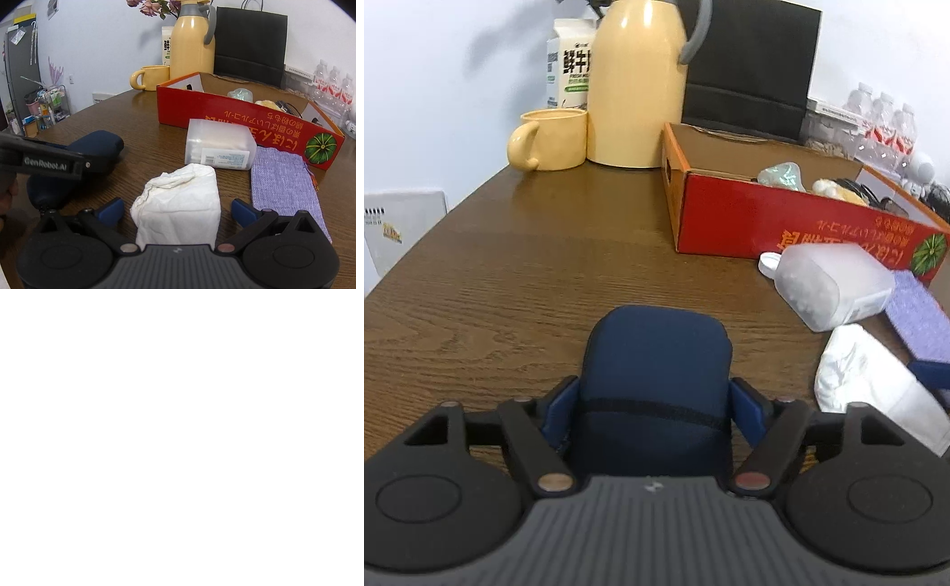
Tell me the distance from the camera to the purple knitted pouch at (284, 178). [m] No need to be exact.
About 0.17 m
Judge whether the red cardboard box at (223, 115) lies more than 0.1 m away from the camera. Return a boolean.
True
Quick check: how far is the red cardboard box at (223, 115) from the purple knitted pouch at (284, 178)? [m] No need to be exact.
About 0.13 m
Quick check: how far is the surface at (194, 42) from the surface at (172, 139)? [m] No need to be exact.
About 0.32 m
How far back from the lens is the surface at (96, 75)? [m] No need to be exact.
About 0.99 m
